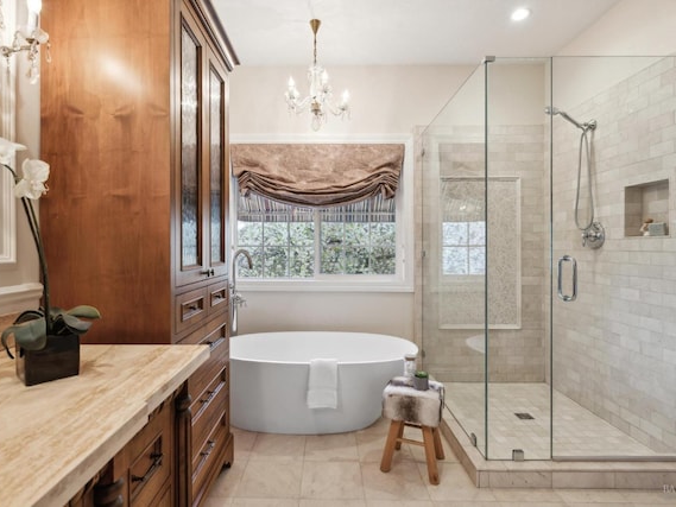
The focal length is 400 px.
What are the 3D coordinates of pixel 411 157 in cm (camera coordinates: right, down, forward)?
(61, -81, 337)

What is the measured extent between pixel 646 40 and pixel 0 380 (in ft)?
11.2

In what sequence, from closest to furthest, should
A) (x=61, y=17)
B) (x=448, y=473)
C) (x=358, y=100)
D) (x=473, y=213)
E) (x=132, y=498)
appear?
1. (x=132, y=498)
2. (x=61, y=17)
3. (x=448, y=473)
4. (x=473, y=213)
5. (x=358, y=100)

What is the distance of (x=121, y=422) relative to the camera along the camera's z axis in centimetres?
72

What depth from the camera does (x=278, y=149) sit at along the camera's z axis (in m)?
3.32

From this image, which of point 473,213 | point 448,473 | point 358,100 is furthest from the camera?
point 358,100

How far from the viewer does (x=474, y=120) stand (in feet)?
7.70

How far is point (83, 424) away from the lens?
0.71 meters

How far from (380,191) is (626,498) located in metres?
2.42

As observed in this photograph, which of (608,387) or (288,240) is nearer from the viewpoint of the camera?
(608,387)

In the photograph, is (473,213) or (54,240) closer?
(54,240)

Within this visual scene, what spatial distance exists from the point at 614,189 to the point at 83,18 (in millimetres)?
2749

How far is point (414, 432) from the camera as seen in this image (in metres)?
2.60

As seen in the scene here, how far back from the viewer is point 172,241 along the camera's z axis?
1.35 m

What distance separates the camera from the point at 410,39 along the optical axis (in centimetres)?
297

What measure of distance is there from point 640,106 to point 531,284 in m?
1.14

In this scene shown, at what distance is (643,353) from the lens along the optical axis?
226 cm

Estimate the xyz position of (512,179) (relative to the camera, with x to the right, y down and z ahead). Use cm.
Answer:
(110, -46, 256)

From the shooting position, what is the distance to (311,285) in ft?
11.1

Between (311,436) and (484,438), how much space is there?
3.28 ft

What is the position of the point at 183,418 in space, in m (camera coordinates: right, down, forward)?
(-0.47, 0.51, 1.20)

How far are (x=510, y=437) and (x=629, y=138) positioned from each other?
1808mm

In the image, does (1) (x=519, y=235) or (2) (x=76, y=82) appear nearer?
(2) (x=76, y=82)
